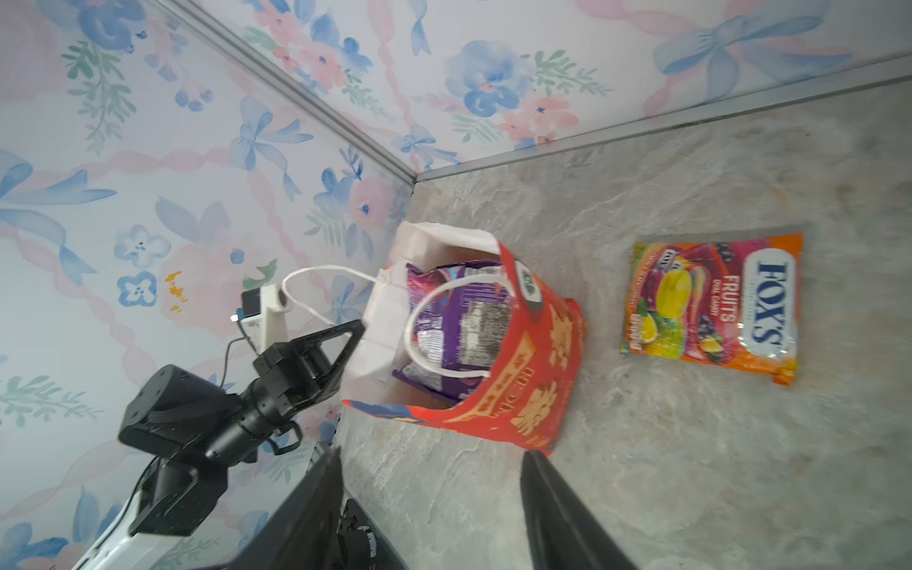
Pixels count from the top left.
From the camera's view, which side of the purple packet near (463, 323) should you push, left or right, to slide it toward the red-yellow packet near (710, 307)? left
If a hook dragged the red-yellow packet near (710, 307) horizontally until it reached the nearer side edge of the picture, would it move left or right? right
